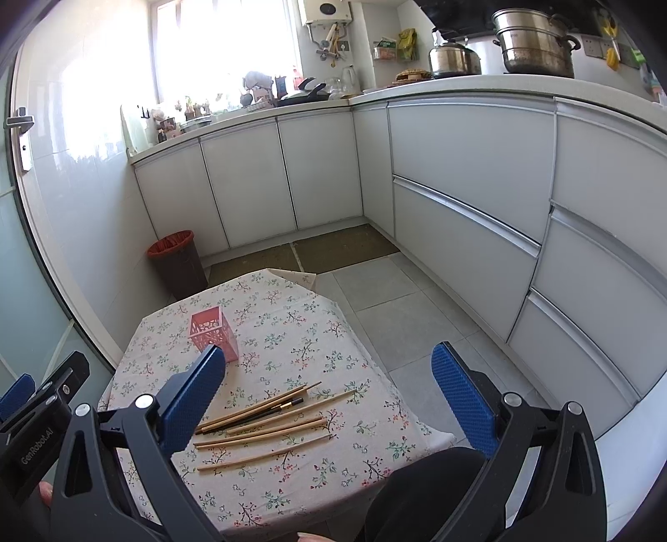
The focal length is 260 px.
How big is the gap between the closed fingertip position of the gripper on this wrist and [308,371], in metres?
0.367

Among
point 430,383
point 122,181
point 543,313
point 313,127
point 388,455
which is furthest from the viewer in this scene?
point 313,127

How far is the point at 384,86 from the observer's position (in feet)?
4.315

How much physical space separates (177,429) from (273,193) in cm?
135.7

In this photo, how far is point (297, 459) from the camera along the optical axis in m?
0.320

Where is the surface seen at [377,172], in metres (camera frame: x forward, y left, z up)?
(1.160, -0.233, 0.497)

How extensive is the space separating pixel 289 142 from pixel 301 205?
0.362 metres

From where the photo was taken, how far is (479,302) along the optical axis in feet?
2.345

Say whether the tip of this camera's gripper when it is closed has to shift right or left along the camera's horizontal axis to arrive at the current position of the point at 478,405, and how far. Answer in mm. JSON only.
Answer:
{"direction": "right", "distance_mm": 50}

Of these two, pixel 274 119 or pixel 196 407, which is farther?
pixel 274 119

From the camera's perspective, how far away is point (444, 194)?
746 millimetres

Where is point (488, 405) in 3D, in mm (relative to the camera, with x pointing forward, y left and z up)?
(66, -53, -43)

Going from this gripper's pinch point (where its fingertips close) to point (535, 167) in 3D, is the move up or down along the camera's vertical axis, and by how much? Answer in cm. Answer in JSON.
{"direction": "up", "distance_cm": 26.6}

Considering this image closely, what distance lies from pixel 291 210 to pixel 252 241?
28.3 centimetres

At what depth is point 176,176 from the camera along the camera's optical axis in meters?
1.085

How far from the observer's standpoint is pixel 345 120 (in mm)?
1193

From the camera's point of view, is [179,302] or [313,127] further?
[313,127]

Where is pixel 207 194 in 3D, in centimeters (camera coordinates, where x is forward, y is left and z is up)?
(119.3, 63.7, 42.7)

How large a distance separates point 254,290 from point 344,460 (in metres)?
0.511

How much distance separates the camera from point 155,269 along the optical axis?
113.0 centimetres

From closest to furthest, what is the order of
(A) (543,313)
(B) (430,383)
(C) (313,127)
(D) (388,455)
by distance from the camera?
(D) (388,455) < (A) (543,313) < (B) (430,383) < (C) (313,127)

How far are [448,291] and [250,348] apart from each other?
767mm

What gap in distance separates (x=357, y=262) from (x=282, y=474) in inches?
41.25

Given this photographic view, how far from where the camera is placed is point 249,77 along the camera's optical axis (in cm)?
115.2

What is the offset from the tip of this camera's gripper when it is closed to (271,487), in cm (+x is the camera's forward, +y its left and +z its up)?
(15.1, 8.8, -27.9)

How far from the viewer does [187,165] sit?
42.57 inches

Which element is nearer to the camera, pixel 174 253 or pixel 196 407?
pixel 196 407
